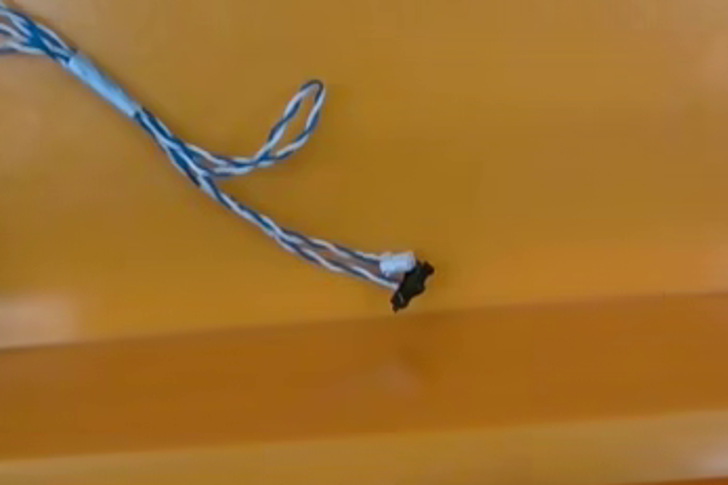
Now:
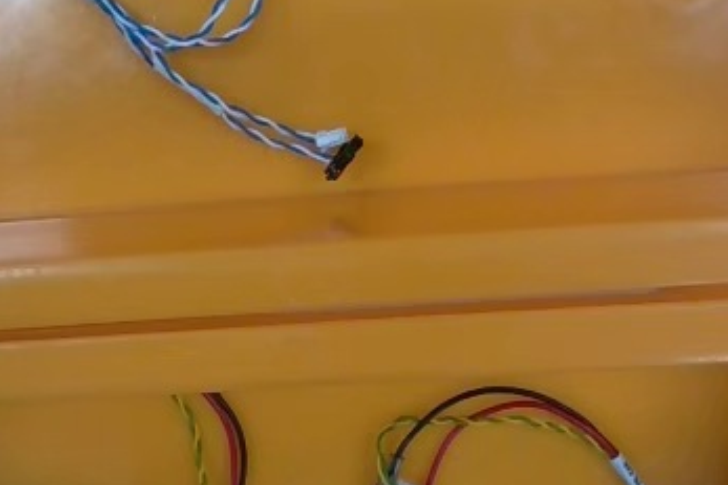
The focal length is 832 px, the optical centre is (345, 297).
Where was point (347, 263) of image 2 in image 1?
[439, 454]
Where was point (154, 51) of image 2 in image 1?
[201, 174]
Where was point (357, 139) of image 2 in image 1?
[425, 266]
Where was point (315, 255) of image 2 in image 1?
[404, 446]
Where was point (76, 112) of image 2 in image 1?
[114, 235]
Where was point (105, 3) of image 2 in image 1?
[146, 121]
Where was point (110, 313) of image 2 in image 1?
out of view
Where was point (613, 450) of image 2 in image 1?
out of view
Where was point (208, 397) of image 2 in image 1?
out of view
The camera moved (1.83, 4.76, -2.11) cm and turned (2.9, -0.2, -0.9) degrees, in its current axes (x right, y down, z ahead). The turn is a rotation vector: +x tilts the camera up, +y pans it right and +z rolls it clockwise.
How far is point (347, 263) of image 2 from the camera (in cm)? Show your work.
In image 1: (439, 454)
Lens distortion: small
Corrected for the turn = (439, 454) rotated by (-2.9, 0.2, 0.9) degrees = (440, 500)
Disparity in y = 500 − 263 = 237 px
Pixels from centre = 500 − 297 = 203 px
Depth = (focal length × move down − pixels from centre × move ahead) ÷ disparity = (832 × 4.76 − 203 × (-2.11)) ÷ 237 = (3960.32 − (-428.33)) ÷ 237 = 4388.65 ÷ 237 = 18.5 cm
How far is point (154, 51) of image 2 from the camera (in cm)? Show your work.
In image 1: (201, 174)
Lens distortion: small
Corrected for the turn = (201, 174) rotated by (-2.9, 0.2, 0.9) degrees = (206, 215)
Disparity in y = 215 − 51 = 164 px
Pixels from centre = 215 − 297 = -82 px
Depth = (focal length × move down − pixels from centre × move ahead) ÷ disparity = (832 × 4.76 − (-82) × (-2.11)) ÷ 164 = (3960.32 − 173.02) ÷ 164 = 3787.3 ÷ 164 = 23.1 cm
